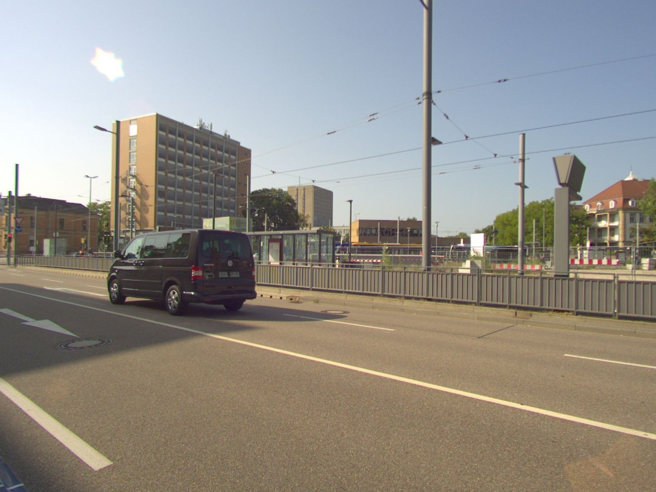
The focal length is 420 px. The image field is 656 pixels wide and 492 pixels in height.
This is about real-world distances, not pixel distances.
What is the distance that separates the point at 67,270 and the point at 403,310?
26222mm

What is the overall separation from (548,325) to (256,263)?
6496 millimetres

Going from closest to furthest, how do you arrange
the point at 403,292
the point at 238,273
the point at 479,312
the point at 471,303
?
the point at 238,273
the point at 479,312
the point at 471,303
the point at 403,292

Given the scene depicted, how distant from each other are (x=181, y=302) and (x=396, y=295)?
615cm

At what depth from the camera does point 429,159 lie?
1186 cm

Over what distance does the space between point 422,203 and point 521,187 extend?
10.6m

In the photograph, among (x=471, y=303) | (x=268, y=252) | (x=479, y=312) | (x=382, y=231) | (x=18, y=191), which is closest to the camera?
(x=268, y=252)

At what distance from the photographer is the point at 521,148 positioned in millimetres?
20090

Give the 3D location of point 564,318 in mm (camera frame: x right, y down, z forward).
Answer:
(5233, 1568, 9434)

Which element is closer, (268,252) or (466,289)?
(268,252)

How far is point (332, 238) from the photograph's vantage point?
3289 cm

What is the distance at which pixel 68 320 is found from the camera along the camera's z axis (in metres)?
8.47

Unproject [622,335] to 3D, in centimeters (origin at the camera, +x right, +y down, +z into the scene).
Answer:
(570, 169, 833)

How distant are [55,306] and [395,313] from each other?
8.89 metres

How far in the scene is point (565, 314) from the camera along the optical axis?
31.4 feet

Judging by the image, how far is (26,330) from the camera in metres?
7.42

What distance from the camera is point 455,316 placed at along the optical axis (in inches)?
413

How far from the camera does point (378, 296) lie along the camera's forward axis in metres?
12.9

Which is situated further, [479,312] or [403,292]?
[403,292]

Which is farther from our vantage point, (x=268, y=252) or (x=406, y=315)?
(x=406, y=315)

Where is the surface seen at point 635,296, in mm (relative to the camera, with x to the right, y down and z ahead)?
(6304, 1003, 8800)

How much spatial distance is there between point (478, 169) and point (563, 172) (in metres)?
11.7

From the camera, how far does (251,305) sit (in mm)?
9175
